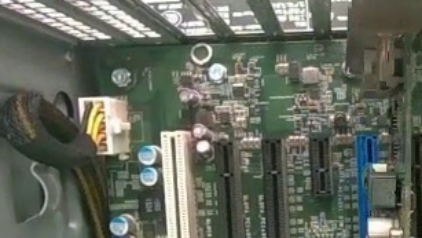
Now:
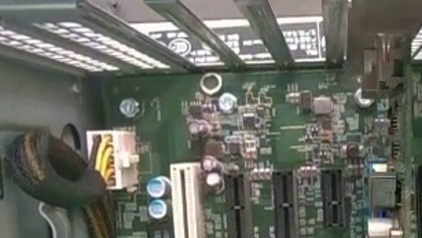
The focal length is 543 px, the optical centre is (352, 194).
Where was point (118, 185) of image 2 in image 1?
[110, 150]
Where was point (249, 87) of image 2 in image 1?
[239, 57]
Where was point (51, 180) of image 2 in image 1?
[43, 139]
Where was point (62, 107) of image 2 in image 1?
[55, 75]
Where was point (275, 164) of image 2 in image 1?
[264, 132]
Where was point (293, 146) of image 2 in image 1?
[282, 115]
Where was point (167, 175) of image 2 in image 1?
[158, 143]
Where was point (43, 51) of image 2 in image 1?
[34, 13]
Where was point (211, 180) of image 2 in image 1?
[201, 148]
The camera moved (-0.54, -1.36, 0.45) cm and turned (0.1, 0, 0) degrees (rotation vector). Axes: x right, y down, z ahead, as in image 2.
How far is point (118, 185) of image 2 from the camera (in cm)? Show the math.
Same point in image 1: (110, 150)
Lens distortion: small
With the camera's turn undone = (110, 150) rotated by (-0.1, 0, 0) degrees = (110, 151)
Parallax in y = 151 - 185 = -34 px
Pixels from centre = 151 - 194 = -43 px
Depth = (focal length * move down - pixels from centre * move ahead) / parallax = (543 * (-1.36) - (-43) * 0.45) / (-34) = (-738.48 - (-19.35)) / (-34) = -719.13 / (-34) = 21.2 cm
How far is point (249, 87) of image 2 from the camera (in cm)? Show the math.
Same point in image 1: (239, 57)
Lens distortion: small
With the camera's turn undone = (239, 57) rotated by (-0.1, 0, 0) degrees = (239, 58)
Parallax in y = 58 - 87 = -29 px
Pixels from centre = 58 - 194 = -136 px
Depth = (focal length * move down - pixels from centre * move ahead) / parallax = (543 * (-1.36) - (-136) * 0.45) / (-29) = (-738.48 - (-61.2)) / (-29) = -677.28 / (-29) = 23.4 cm
